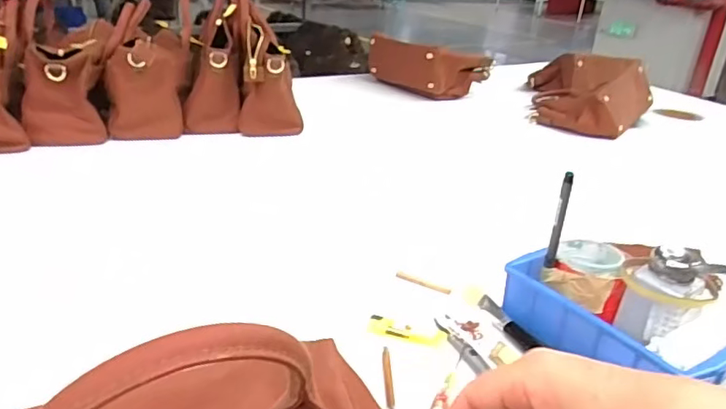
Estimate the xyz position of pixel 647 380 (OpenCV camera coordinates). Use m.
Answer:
(0.117, 0.072, 0.223)

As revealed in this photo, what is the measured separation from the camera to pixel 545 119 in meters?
1.218

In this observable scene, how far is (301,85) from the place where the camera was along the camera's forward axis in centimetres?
136.6

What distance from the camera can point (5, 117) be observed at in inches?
33.93

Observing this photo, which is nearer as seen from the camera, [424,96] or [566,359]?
[566,359]

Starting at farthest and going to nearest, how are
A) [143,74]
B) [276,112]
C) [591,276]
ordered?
1. [276,112]
2. [143,74]
3. [591,276]

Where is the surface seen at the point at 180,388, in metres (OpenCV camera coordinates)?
(-0.109, 0.110, 0.323)

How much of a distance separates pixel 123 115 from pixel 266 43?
0.274 metres

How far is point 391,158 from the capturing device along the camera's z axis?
103.7 centimetres

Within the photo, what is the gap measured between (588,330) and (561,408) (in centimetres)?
28.4

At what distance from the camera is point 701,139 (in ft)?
3.930

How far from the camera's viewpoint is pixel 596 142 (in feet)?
3.873

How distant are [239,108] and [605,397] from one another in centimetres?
90.3

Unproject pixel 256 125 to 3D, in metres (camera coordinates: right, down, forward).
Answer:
(-0.200, -0.149, 1.021)

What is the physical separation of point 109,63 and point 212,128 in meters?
0.204

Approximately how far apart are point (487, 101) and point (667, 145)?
0.413 meters

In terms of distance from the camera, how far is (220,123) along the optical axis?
1021 mm

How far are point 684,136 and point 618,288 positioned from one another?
2.839ft

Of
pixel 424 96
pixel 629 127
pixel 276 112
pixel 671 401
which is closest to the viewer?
pixel 671 401

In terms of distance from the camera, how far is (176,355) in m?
0.171

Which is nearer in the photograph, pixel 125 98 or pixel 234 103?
pixel 125 98

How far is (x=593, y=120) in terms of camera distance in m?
1.149
